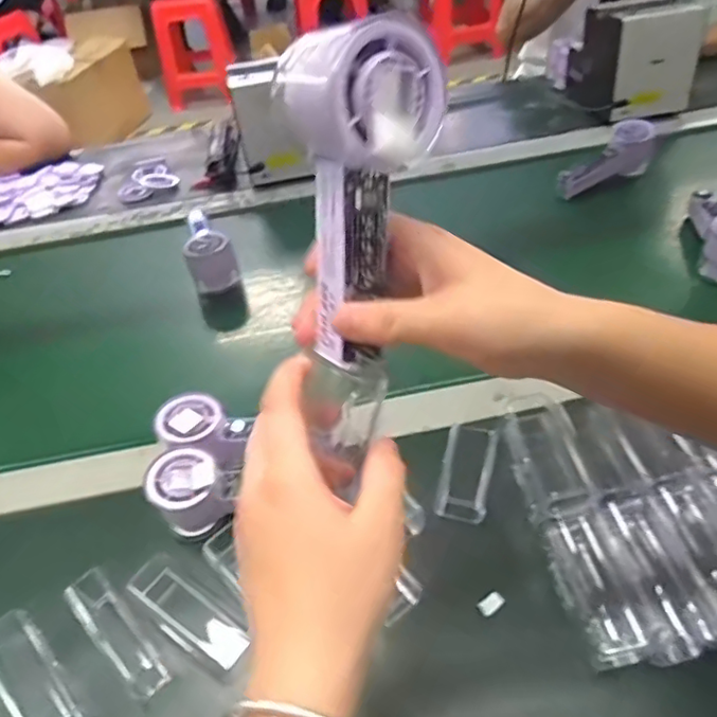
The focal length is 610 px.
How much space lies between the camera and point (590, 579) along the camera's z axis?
44.7 centimetres

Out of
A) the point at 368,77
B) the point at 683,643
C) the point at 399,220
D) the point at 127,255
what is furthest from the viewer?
the point at 127,255

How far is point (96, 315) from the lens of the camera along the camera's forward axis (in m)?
0.830

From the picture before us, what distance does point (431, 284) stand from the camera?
11.17 inches

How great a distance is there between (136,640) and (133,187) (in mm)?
718

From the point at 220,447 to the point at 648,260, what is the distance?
2.017 ft

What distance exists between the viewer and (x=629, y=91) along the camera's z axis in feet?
3.080

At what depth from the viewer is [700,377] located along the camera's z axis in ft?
1.063

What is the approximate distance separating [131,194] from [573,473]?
77.6cm

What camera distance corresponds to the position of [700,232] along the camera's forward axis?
0.720 m

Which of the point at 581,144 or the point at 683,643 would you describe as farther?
the point at 581,144

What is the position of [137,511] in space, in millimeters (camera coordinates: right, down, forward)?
(-189, 130, 522)

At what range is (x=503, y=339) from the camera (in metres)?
0.278

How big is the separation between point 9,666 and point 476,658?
335 millimetres

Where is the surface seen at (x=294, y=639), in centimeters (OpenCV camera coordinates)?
(-2.5, 11.2, 24.3)

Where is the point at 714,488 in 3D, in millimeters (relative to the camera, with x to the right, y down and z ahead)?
(267, 98, 459)

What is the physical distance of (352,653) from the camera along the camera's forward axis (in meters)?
0.244

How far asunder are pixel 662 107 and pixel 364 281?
2.942 feet

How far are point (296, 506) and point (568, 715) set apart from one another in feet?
1.002

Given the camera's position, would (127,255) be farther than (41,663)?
Yes

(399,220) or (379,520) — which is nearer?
(379,520)

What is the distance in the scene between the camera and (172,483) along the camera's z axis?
1.583 ft

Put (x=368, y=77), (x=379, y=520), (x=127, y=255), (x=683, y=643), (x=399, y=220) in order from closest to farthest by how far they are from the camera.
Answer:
(x=368, y=77) < (x=379, y=520) < (x=399, y=220) < (x=683, y=643) < (x=127, y=255)
